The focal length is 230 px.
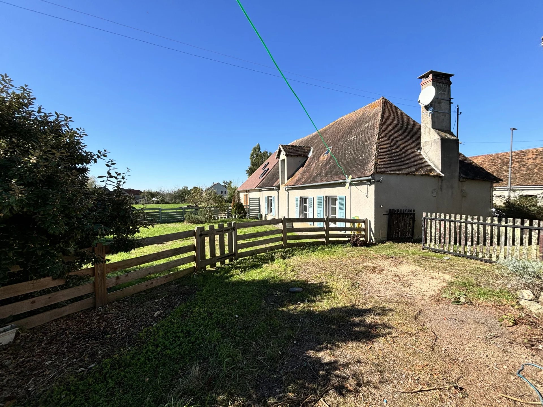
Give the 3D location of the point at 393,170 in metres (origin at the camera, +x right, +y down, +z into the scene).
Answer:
(5.08, -1.38, 9.52)

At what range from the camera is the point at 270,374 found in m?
2.57

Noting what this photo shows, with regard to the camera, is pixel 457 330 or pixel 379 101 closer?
pixel 457 330

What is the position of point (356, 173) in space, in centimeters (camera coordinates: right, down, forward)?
(372, -133, 998)

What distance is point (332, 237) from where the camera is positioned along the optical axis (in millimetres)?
9289

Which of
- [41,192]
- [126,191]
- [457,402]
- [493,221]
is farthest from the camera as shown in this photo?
[493,221]

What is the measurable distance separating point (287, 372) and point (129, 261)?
3480 millimetres

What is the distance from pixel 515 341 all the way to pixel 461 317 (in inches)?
26.5

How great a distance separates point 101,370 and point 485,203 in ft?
51.0

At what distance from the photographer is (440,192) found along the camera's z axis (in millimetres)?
10266

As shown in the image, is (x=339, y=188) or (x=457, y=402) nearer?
(x=457, y=402)

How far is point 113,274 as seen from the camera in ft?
20.0

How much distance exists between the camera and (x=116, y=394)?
2.30 m

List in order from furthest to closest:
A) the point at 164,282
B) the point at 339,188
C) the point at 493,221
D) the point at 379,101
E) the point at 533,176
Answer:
1. the point at 533,176
2. the point at 379,101
3. the point at 339,188
4. the point at 493,221
5. the point at 164,282

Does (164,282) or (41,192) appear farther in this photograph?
(164,282)

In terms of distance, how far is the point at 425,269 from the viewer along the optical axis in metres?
6.13

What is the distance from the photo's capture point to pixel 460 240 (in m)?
9.15

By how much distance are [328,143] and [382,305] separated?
12.9m

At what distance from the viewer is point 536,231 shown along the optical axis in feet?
18.5

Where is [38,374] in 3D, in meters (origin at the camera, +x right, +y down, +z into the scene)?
(-2.62, 1.93, 2.58)

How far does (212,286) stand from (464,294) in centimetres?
507

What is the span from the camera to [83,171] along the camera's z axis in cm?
398

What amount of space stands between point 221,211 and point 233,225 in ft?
57.7
